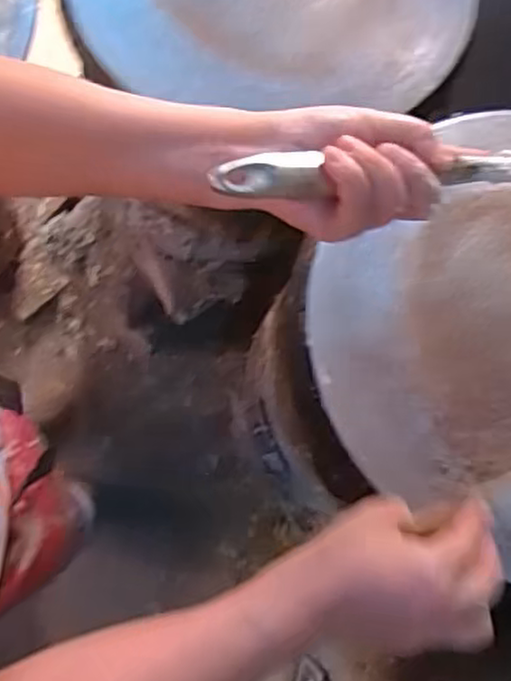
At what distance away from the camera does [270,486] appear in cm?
133.4

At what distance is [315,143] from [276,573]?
0.825 feet

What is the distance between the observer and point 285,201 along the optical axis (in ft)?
1.22

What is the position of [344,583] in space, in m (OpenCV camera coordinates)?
(0.050, 0.140, 0.427)

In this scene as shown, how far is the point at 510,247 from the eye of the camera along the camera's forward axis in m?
0.57

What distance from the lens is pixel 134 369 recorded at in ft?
4.63

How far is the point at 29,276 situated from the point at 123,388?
30.0 centimetres

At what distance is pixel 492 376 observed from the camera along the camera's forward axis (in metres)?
0.55

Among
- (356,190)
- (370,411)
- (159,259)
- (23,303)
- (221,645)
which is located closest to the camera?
(356,190)

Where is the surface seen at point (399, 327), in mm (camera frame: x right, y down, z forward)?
(111, -12, 552)

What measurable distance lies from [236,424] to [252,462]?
238mm

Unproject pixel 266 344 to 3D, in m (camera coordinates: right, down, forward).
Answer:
(0.011, 0.003, 0.815)

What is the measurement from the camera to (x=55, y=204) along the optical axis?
1.36 meters

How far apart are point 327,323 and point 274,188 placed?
0.678 ft

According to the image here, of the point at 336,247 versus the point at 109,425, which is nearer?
the point at 336,247

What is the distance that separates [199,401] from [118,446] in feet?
0.60

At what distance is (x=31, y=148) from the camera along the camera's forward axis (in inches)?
15.20

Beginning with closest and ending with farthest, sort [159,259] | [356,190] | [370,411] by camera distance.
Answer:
[356,190], [370,411], [159,259]

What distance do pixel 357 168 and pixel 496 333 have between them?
0.25 metres

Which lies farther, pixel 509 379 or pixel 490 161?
pixel 509 379

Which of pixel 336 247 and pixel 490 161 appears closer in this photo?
pixel 490 161

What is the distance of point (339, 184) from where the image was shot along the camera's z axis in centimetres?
36.4

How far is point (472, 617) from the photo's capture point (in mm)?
445
